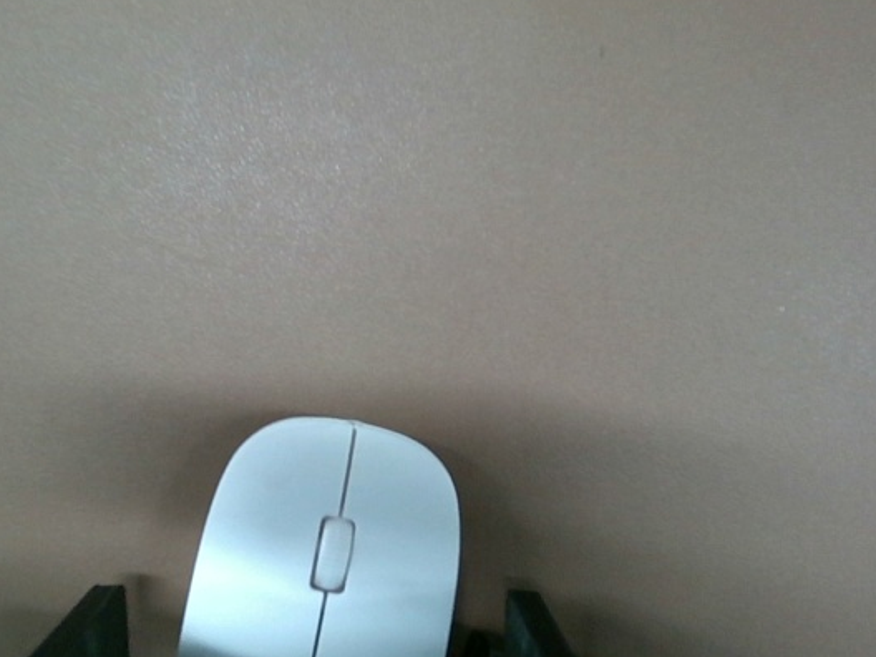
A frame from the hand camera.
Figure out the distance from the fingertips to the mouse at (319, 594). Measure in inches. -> around 1.1 inches
